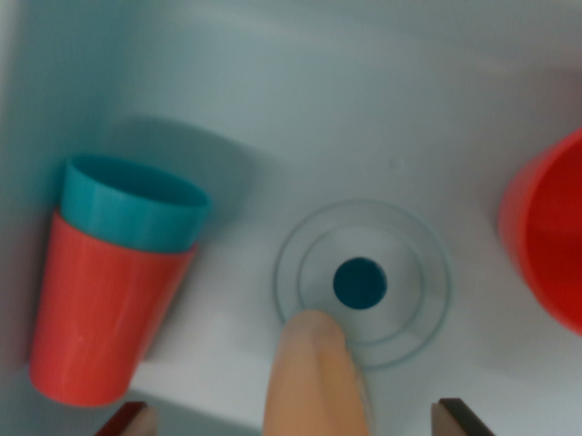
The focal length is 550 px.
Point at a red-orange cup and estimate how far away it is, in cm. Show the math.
Location: (100, 313)
Edges: (40, 302), (154, 331)
Span in pixels = sqrt((154 - 40)^2 + (331 - 302)^2) = 118 px
True span ≈ 3.4 cm
Depth = focal length * true span / span in pixels = 550 * 3.4 / 118 = 15.8 cm
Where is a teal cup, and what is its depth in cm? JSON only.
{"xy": [132, 203], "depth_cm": 14.7}
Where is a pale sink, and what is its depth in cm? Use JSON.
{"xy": [273, 99], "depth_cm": 18.1}
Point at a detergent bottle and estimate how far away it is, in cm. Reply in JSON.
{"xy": [315, 377], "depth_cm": 14.2}
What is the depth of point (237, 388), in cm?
19.5
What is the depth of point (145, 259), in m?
0.153
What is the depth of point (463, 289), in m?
0.186
